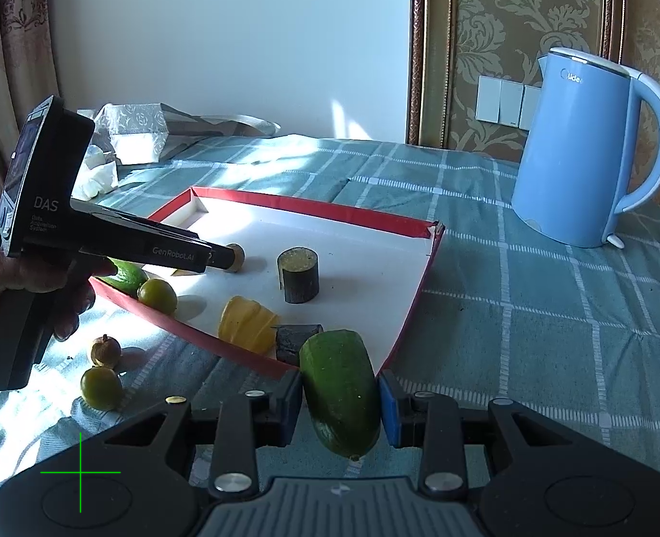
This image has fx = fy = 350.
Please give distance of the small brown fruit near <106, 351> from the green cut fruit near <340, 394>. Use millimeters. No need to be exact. 226mm
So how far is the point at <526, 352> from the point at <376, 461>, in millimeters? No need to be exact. 150mm
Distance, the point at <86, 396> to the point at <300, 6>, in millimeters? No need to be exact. 803mm
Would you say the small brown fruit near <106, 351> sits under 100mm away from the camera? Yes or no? no
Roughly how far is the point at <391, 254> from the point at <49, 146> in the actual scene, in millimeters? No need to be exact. 300mm
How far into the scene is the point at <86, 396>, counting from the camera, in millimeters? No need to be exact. 208mm
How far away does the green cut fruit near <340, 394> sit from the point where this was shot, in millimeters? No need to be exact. 121mm
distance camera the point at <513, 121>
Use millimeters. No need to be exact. 582mm
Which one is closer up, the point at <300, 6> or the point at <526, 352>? the point at <526, 352>
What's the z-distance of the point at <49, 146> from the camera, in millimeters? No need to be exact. 133mm
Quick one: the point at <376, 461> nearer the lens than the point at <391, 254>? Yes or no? yes
